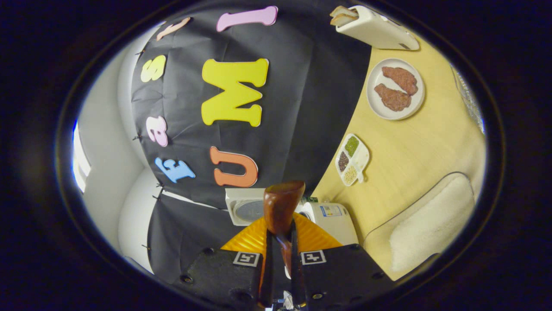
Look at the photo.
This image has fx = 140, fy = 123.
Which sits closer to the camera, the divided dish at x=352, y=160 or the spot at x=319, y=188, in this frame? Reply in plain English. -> That would be the divided dish at x=352, y=160.
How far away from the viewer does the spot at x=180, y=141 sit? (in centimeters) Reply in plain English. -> I'd say 67.2 cm.
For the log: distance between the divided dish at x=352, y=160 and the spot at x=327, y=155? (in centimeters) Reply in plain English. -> Close to 26.6 cm.
